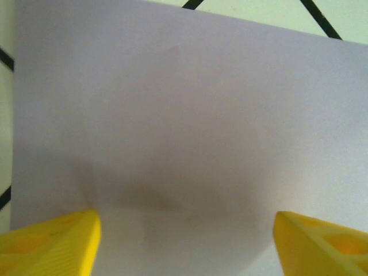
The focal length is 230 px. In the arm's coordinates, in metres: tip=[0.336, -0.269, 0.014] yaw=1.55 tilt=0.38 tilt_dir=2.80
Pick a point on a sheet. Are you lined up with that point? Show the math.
Sheet: at (189, 115)
Going straight down, the gripper lands at: (184, 215)
Error right in the image: about 0.002 m
Error up in the image: about 0.044 m
Image right, in the arm's axes = (cos(yaw), sin(yaw)) = (cos(1.55), sin(1.55)) = (0.021, 1.000)
Image up, in the arm's axes = (-sin(yaw), cos(yaw)) = (-1.000, 0.021)
Move = error right * image right + error up * image up = 0.002 * (0.021, 1.000) + 0.044 * (-1.000, 0.021) = (-0.044, 0.003) m
Target = tip + move = (0.336, -0.269) + (-0.044, 0.003) = (0.292, -0.266) m
Distance to move = sqrt((-0.044)^2 + 0.003^2) = 0.044 m
Lined up (within 0.02 m)? 0.044 >= 0.02, so no
